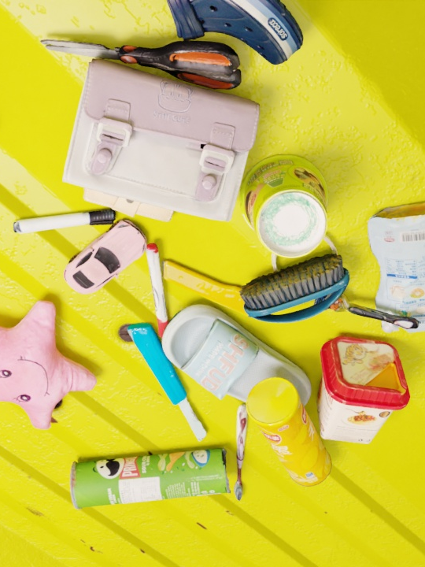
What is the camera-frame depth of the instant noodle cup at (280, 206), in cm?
85.5
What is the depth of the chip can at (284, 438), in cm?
102.0
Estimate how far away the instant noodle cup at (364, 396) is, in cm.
101.3
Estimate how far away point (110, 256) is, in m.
0.918
